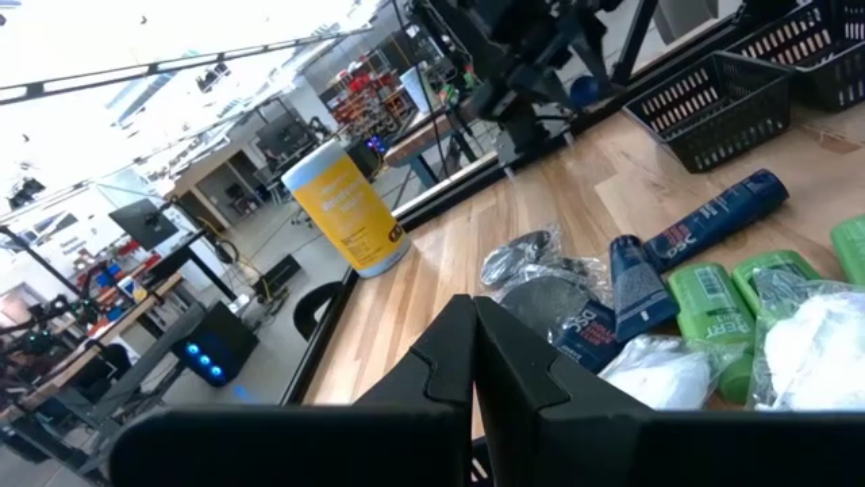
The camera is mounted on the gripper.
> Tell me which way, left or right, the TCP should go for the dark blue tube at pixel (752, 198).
right
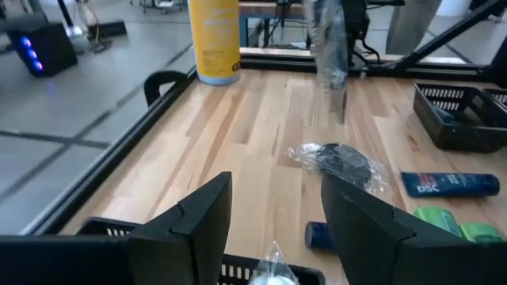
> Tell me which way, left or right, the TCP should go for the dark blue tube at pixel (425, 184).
right
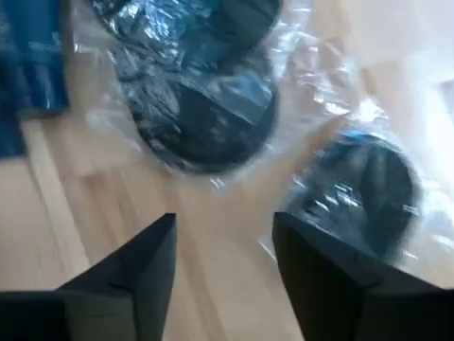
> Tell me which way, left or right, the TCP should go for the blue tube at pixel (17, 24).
left
